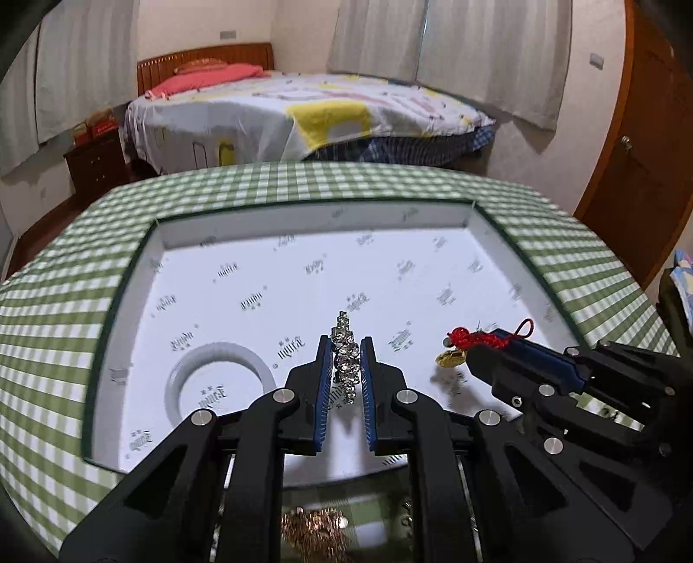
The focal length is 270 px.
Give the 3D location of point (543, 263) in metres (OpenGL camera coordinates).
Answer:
(0.236, 0.018, -0.256)

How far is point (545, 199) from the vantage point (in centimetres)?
46.5

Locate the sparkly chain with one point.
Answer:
(346, 359)

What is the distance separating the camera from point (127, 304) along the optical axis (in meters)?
0.146

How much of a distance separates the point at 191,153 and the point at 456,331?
0.881 m

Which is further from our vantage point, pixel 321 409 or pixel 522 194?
pixel 522 194

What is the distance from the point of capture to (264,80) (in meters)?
1.324

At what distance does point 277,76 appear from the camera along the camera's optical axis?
5.462 ft

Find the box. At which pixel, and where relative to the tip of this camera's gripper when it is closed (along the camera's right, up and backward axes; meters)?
(303,224), offset (-0.039, 0.085, -0.109)

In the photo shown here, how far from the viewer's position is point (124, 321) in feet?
0.452

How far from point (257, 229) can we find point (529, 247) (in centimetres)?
31.5

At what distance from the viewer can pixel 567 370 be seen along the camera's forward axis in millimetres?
78

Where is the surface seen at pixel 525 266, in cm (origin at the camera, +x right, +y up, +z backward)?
(16.1, 1.1, -20.2)

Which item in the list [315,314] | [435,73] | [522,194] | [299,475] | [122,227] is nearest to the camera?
[299,475]

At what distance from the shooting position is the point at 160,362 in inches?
5.50

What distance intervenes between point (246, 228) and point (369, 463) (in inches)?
8.19

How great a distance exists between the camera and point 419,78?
4.394 feet

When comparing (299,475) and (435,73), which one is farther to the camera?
(435,73)

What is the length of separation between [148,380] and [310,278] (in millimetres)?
143
